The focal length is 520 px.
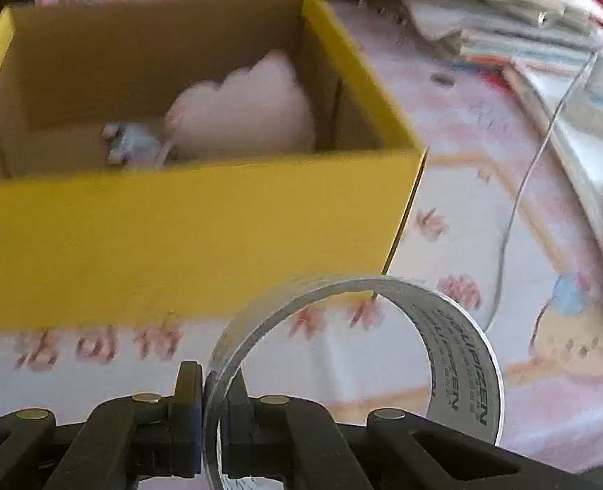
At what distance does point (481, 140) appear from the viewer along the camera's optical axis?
479 millimetres

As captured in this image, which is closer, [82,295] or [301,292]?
[301,292]

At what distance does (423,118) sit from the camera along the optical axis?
1.607 feet

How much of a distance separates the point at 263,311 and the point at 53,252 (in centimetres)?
16.0

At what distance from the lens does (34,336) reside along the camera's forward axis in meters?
0.283

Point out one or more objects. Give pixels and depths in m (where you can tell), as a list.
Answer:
- pink plush (245,119): 0.347 m
- clear tape roll (365,345)
- open yellow cardboard box (195,239): 0.254 m

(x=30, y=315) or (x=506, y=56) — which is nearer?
(x=30, y=315)

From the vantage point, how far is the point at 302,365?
300 millimetres

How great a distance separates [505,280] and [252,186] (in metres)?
0.220

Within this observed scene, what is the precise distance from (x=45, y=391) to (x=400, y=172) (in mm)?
223

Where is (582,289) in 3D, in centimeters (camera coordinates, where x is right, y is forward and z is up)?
(22.2, 37.0, -3.3)

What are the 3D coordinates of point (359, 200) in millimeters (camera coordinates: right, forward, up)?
(29, 261, 22)

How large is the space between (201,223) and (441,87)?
0.387 metres

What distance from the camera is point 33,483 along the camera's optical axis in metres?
0.069

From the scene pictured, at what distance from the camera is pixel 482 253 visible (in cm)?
38.0

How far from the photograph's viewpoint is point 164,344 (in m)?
0.295

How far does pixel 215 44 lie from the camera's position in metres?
0.396

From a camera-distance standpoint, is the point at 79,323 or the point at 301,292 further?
the point at 79,323
